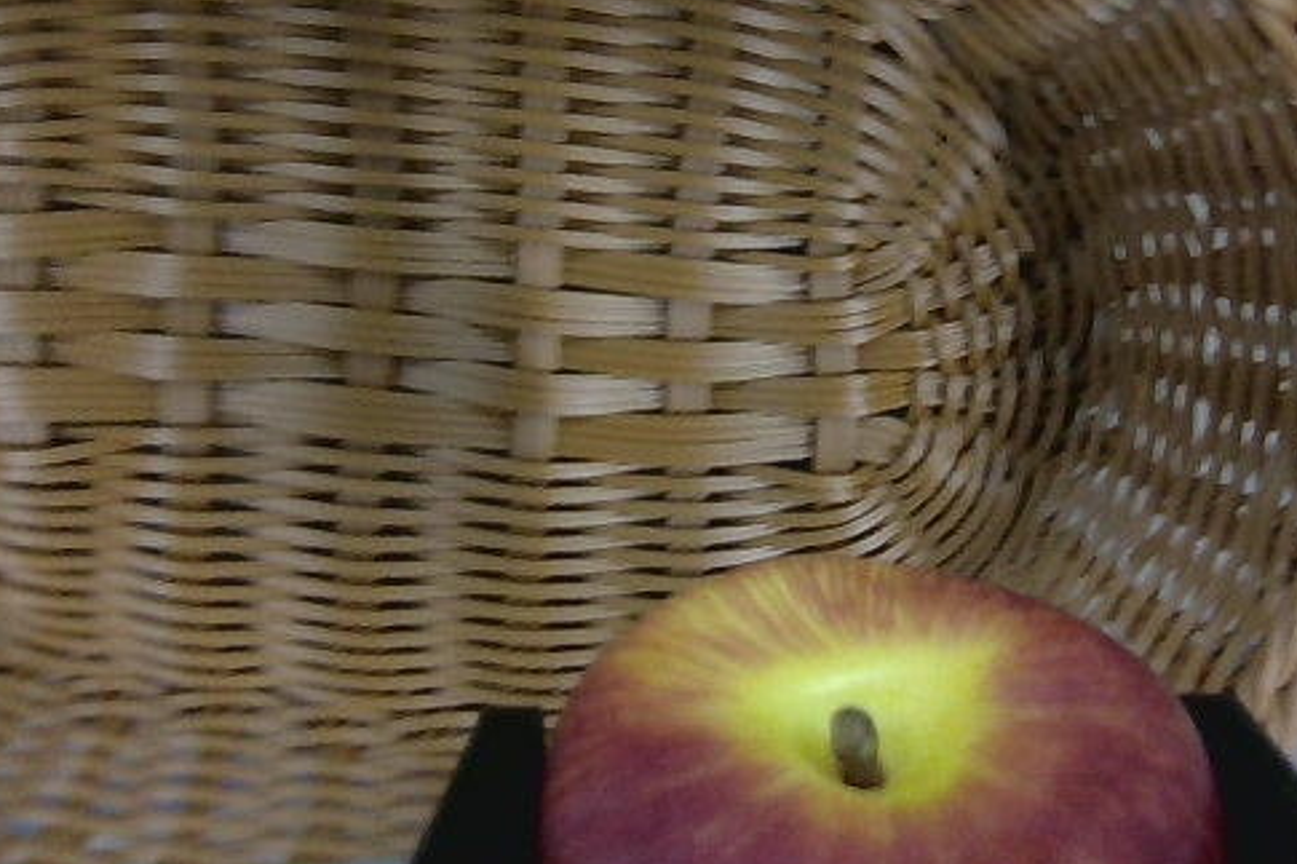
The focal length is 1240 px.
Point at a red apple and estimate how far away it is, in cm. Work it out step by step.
Position in the image: (1009, 782)
Edge pixels: (552, 748), (1202, 748)
Apparent span = 1202 − 552 = 650 px
Physical span ≈ 6.9 cm
Depth = focal length × physical span / apparent span = 1240 × 6.9 / 650 = 13.2 cm
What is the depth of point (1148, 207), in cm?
23.9
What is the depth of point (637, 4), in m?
0.23
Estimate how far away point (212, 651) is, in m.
0.25
